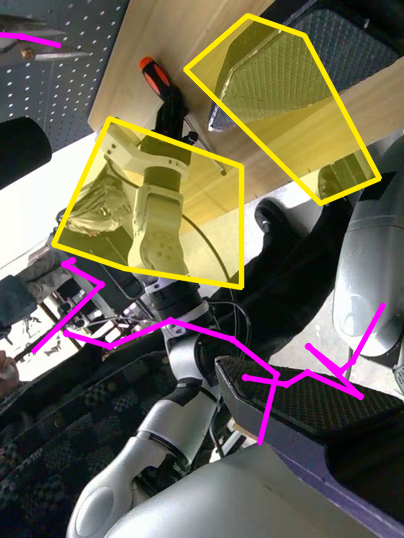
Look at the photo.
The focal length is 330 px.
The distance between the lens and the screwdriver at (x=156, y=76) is 43.5 cm.
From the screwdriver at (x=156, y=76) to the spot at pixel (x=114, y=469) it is 46.2 cm.
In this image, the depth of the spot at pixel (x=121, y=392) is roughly 65.6 cm.
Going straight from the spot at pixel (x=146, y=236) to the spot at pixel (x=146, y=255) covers 2.6 cm.
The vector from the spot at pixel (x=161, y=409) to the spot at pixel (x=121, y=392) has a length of 32.5 cm.
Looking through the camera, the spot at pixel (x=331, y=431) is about 5.9 cm away.
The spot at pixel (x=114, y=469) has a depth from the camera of 31.1 cm.
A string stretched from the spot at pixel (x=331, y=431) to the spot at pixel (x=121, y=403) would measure 64.7 cm.
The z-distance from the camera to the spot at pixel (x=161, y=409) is 36.5 cm.
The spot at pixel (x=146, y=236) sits 39.7 cm from the camera.
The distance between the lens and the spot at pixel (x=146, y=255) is 38.7 cm.
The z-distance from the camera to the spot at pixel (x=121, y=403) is 63.9 cm.
